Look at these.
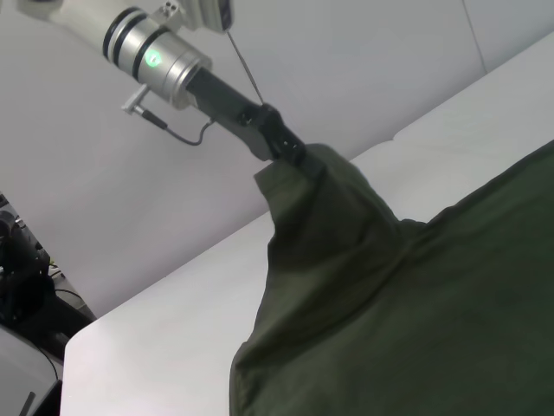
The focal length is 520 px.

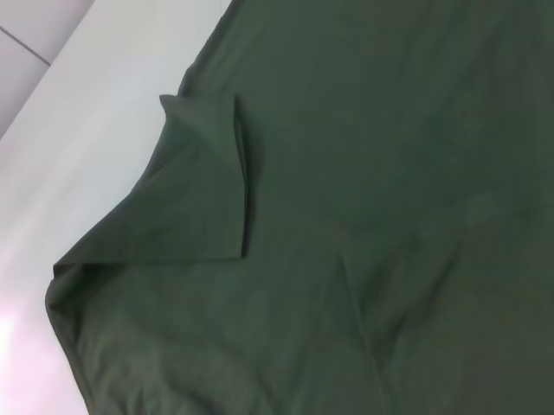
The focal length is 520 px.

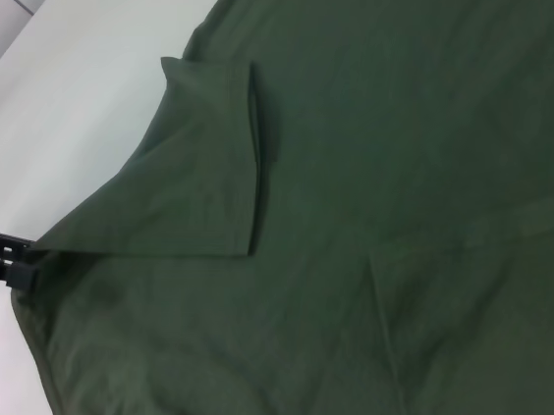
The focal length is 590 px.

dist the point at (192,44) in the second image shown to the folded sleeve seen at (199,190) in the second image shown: 0.211 m
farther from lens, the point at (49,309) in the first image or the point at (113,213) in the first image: The point at (49,309) in the first image
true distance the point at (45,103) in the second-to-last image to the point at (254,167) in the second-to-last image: 0.420 m
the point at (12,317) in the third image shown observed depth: 0.515 m
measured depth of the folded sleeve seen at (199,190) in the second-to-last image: 0.483 m
